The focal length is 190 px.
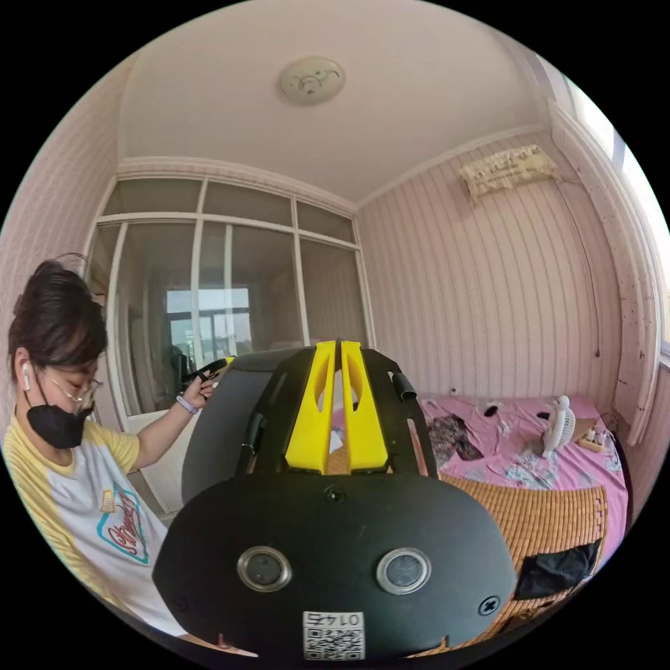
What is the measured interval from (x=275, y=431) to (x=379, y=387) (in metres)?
0.047

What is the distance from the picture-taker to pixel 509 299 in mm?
1276

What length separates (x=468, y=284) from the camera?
1.535 metres

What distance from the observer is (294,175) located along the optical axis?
1706 millimetres

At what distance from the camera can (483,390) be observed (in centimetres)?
153.4

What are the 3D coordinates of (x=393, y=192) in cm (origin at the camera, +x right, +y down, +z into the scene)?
(71.0, -180.4, 192.4)

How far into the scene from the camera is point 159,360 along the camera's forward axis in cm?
119.1

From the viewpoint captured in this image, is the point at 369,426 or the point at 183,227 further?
the point at 183,227

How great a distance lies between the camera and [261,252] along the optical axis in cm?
172.9

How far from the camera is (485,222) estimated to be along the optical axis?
1274mm

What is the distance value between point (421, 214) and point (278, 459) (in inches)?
94.13

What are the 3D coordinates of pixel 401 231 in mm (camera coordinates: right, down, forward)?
(760, -1250, 1955)

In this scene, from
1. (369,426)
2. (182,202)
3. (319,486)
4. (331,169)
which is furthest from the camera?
(331,169)

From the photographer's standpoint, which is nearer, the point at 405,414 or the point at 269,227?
the point at 405,414

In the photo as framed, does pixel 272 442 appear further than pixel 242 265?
No

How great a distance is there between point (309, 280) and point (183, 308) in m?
1.281

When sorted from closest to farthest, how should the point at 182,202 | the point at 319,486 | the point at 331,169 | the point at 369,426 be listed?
the point at 319,486, the point at 369,426, the point at 182,202, the point at 331,169

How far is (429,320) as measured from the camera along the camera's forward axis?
1899 mm

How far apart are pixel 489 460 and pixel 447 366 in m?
1.174

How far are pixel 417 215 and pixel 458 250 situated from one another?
0.629m

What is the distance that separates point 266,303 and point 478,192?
2.289 m

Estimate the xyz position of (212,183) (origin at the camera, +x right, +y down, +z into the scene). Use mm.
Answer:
(-1218, -1560, 1335)

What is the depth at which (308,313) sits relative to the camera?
2053 millimetres
